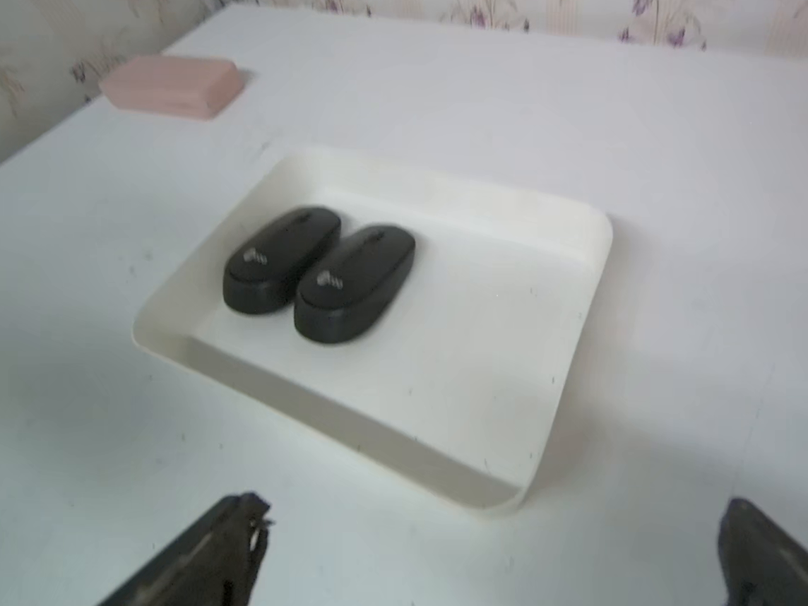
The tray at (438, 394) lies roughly 0.194 m from the fingertips.
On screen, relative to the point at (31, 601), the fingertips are higher.
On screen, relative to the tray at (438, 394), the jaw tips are lower.
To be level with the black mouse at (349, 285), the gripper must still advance 0.204 m.
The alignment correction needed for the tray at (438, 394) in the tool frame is 0.023 m to the left and 0.111 m down.
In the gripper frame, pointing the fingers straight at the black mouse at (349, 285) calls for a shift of 0.083 m to the left and 0.068 m down.
